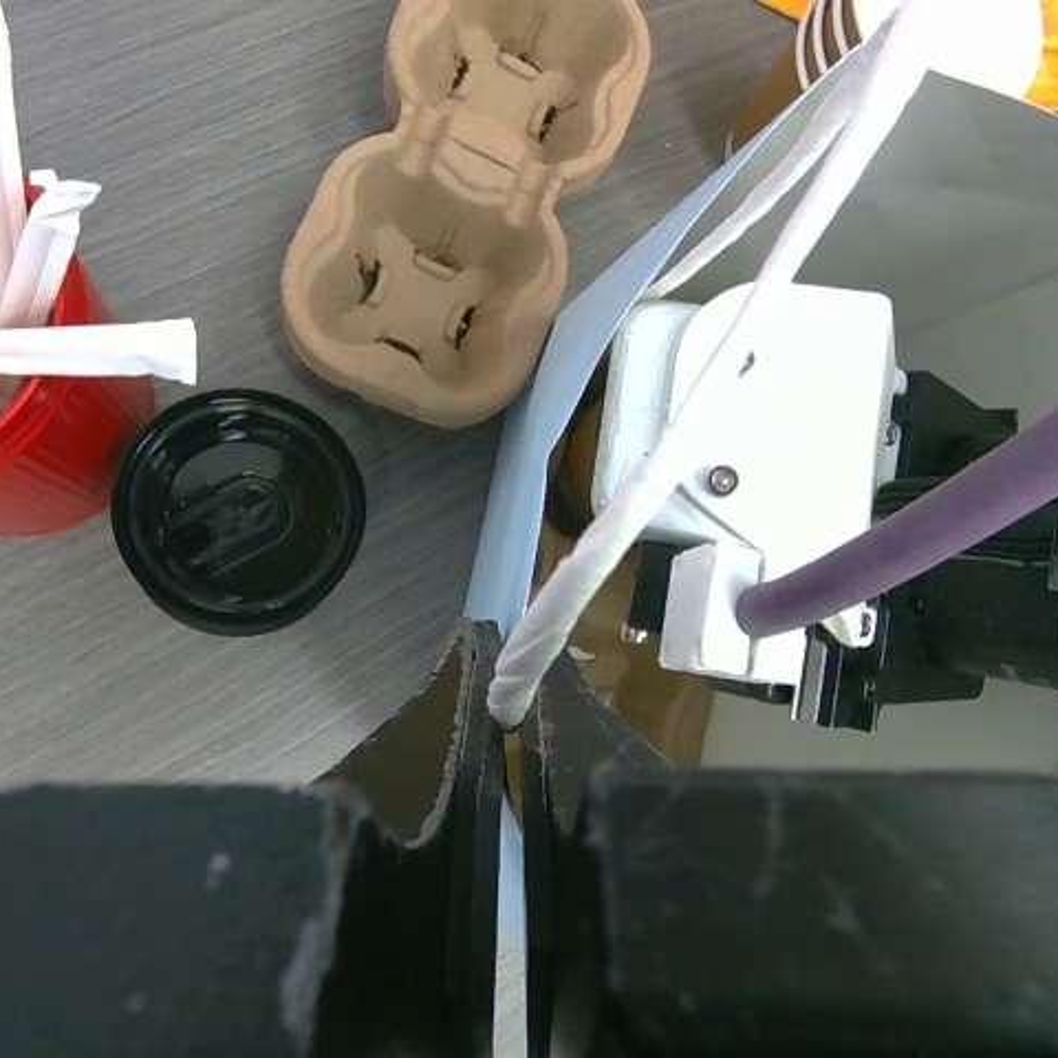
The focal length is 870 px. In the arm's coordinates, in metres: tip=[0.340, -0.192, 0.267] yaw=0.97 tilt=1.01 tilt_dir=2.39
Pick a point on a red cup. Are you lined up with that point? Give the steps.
Red cup: pixel (36, 474)
Going straight down, the gripper lands at: (377, 637)
Gap right in the picture ≈ -0.115 m
Gap up in the picture ≈ 0.050 m
Picture right, in the arm's axes = (cos(yaw), sin(yaw)) = (cos(0.97), sin(0.97)) = (0.565, 0.825)
Picture up, in the arm's axes = (-sin(yaw), cos(yaw)) = (-0.825, 0.565)
Move = gap right × picture right + gap up × picture up = -0.115 × (0.565, 0.825) + 0.050 × (-0.825, 0.565) = (-0.106, -0.067) m
Goal = tip + move = (0.340, -0.192) + (-0.106, -0.067) = (0.234, -0.259) m
Distance to move = √((-0.106)² + (-0.067)²) = 0.125 m
Lined up (within 0.02 m)? 0.125 ≥ 0.02, so no
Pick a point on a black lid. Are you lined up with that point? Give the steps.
Black lid: pixel (239, 494)
Going straight down, the gripper lands at: (377, 637)
Gap right in the picture ≈ -0.058 m
Gap up in the picture ≈ 0.053 m
Picture right, in the arm's axes = (cos(yaw), sin(yaw)) = (cos(0.97), sin(0.97)) = (0.565, 0.825)
Picture up, in the arm's axes = (-sin(yaw), cos(yaw)) = (-0.825, 0.565)
Move = gap right × picture right + gap up × picture up = -0.058 × (0.565, 0.825) + 0.053 × (-0.825, 0.565) = (-0.076, -0.018) m
Goal = tip + move = (0.340, -0.192) + (-0.076, -0.018) = (0.264, -0.210) m
Distance to move = √((-0.076)² + (-0.018)²) = 0.078 m
Lined up (within 0.02 m)? 0.078 ≥ 0.02, so no
